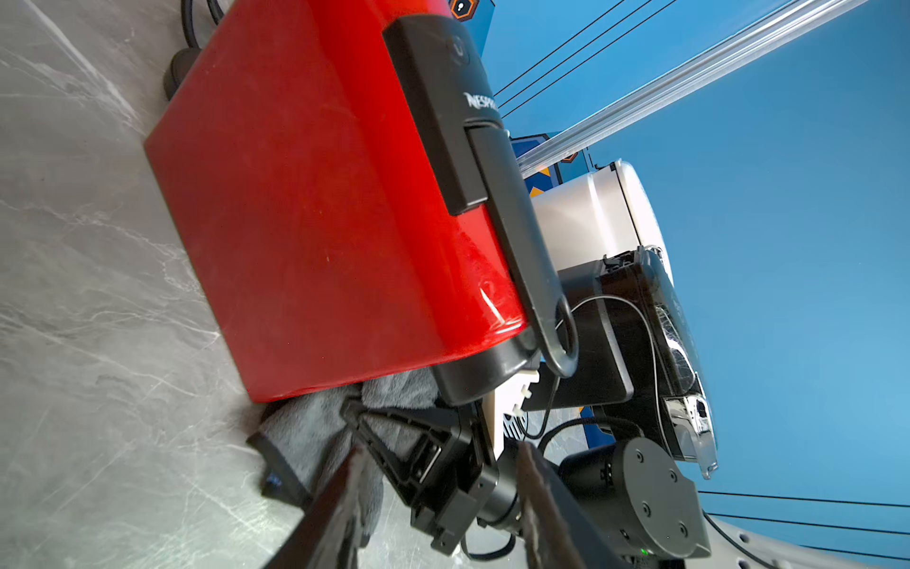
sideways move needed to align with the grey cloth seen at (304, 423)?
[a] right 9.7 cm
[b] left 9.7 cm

b

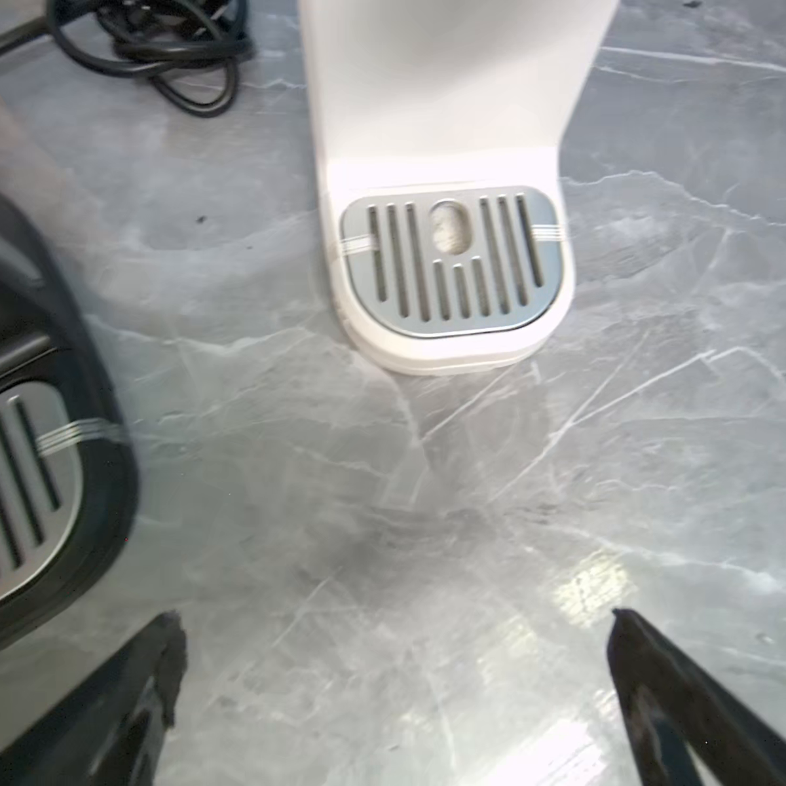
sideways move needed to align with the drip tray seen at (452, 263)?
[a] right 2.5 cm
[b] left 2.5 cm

a

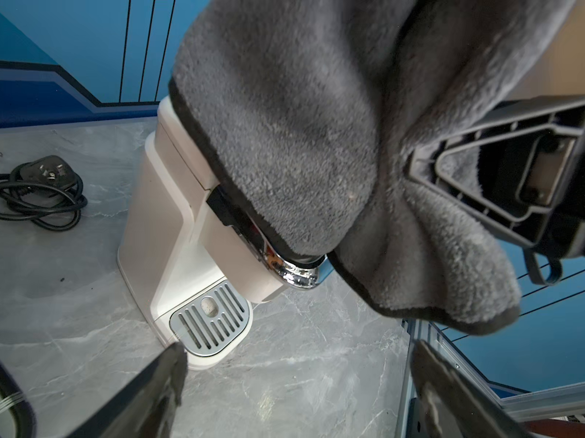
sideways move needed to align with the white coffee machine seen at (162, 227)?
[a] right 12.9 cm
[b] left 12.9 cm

b

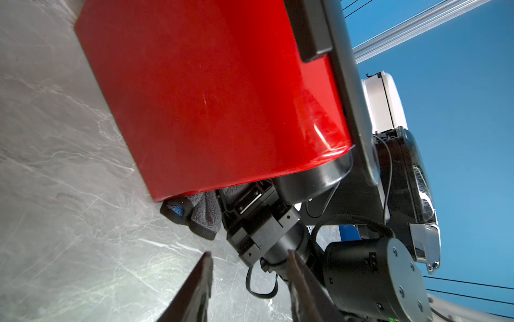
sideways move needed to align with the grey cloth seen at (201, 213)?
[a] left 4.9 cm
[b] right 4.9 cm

a

